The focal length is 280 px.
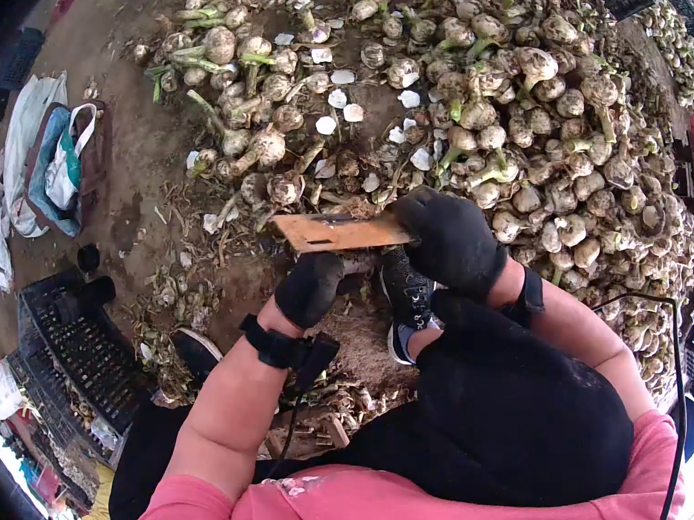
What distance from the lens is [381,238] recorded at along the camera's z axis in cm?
23.8

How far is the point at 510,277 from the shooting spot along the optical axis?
0.239m

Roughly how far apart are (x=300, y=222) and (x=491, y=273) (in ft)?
0.585

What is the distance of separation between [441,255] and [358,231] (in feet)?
0.268

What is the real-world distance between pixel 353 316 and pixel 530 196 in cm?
38.5

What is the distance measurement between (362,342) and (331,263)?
1.014 feet

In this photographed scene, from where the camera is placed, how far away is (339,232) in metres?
0.226

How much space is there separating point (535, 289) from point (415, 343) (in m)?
0.222

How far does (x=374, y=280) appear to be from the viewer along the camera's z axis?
50.2 cm

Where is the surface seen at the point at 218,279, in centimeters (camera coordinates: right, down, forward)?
(-25.3, 3.6, 51.1)

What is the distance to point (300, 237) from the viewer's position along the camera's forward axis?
0.681 ft

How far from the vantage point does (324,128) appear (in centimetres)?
43.1

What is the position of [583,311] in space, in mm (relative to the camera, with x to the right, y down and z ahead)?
(247, 52, 213)

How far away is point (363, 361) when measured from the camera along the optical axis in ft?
1.742

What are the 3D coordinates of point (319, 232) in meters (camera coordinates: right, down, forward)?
(-0.022, -0.022, 0.219)

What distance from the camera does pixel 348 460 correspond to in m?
0.337

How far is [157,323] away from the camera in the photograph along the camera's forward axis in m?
0.498
